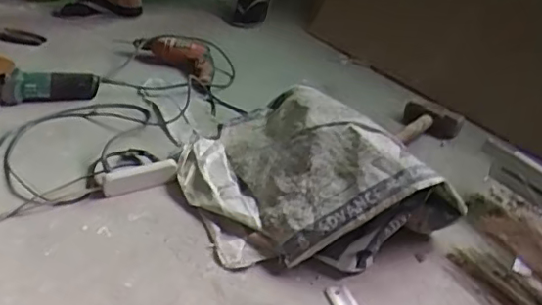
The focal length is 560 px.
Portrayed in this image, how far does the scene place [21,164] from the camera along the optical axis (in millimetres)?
1127

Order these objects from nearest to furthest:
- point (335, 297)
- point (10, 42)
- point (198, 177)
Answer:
point (335, 297) < point (198, 177) < point (10, 42)

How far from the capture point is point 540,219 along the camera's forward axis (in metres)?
1.157

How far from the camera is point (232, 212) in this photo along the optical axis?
1045mm

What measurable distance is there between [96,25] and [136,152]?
0.701m

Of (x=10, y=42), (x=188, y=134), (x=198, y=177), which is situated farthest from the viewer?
(x=10, y=42)

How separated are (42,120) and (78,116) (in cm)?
7.9

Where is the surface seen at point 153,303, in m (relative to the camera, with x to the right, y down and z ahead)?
(-0.183, 0.234, 0.872)

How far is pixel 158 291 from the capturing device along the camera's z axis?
0.890 meters

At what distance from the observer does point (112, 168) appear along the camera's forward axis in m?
1.138

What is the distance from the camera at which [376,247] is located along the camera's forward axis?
98.0cm

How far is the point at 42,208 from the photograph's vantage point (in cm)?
102.6

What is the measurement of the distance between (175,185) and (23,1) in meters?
1.239

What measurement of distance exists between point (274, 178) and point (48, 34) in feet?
3.573

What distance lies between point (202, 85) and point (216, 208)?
22.08 inches

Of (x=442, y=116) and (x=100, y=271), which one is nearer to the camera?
(x=100, y=271)

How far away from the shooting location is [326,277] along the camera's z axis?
37.94 inches

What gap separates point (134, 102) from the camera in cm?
141.9

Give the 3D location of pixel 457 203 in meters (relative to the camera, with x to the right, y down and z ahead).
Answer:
(0.343, 0.094, 1.034)

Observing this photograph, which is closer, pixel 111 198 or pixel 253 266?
pixel 253 266

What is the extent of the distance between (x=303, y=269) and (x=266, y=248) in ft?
0.242

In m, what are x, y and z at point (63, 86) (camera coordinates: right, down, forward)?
(-0.501, -0.159, 1.355)

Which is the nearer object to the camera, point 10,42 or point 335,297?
point 335,297
